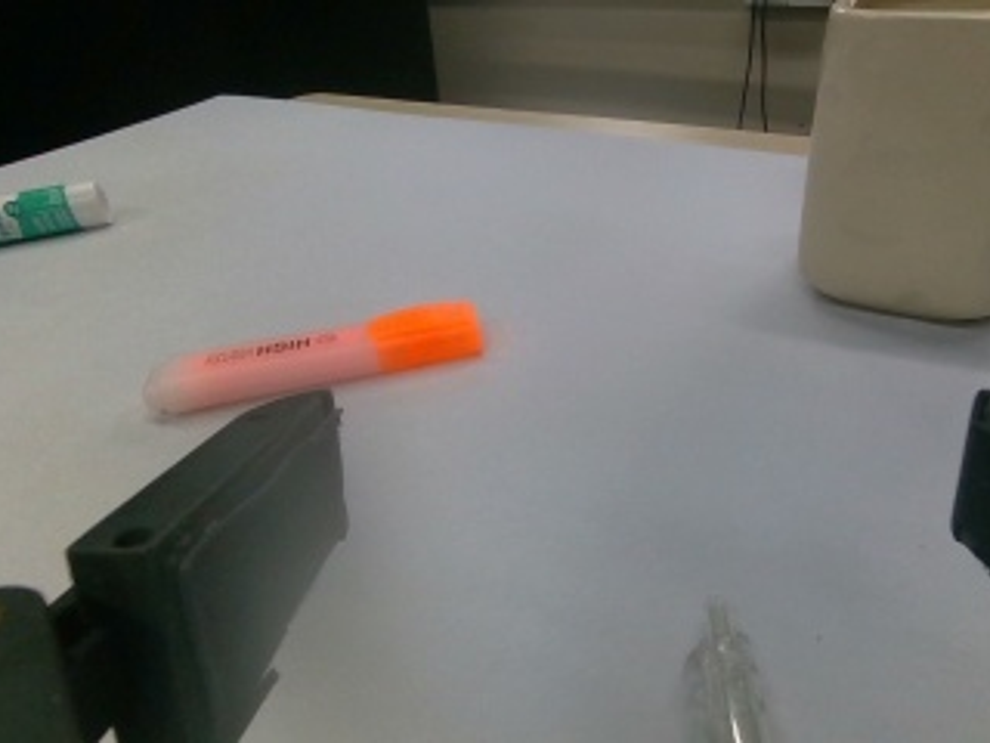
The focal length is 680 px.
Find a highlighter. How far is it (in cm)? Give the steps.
Location: (317, 357)
Endpoints: (145, 394), (481, 323)
Span in the image = sqrt((481 - 145)**2 + (394 - 323)**2) = 343 px
Real span ~ 12.0 cm
Depth = focal length * real span / span in the image = 680 * 12.0 / 343 = 23.8 cm
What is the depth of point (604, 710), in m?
0.15
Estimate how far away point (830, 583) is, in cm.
16.8
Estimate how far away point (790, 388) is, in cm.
23.1
